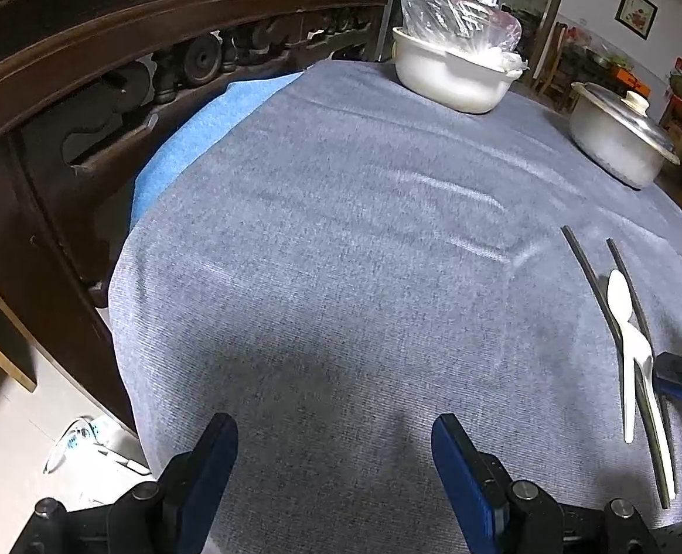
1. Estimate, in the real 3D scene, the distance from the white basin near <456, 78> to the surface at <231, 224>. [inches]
13.6 inches
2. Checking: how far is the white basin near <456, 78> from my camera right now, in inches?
15.1 inches
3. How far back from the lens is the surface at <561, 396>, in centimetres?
17.2 centimetres
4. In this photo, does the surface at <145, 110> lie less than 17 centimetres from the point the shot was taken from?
nope
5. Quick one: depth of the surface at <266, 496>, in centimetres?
12.3 centimetres
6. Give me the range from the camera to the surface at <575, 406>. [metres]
0.169 metres
